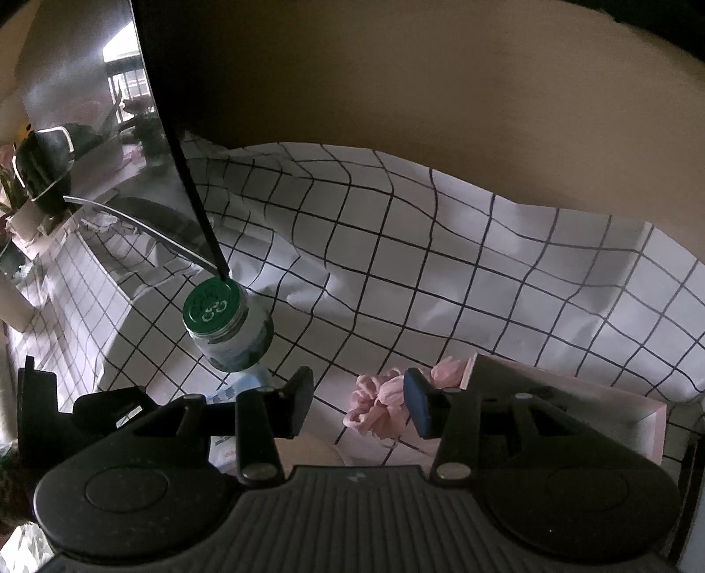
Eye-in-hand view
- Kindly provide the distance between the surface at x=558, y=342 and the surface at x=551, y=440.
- 10.6 inches
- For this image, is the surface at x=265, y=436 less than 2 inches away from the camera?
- no
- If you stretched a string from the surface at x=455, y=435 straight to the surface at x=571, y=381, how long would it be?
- 8.3 inches
